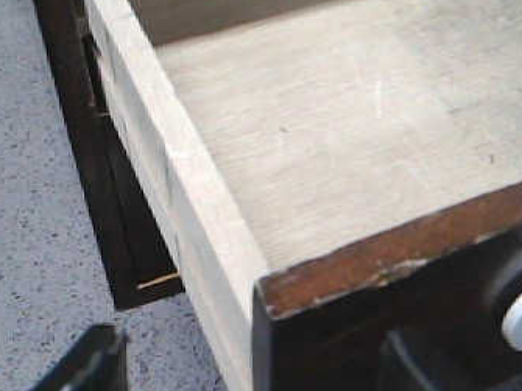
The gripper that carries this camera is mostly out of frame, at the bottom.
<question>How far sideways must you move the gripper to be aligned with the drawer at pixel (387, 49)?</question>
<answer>5.4 cm to the right</answer>
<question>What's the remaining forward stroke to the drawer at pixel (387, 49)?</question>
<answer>approx. 19.3 cm</answer>
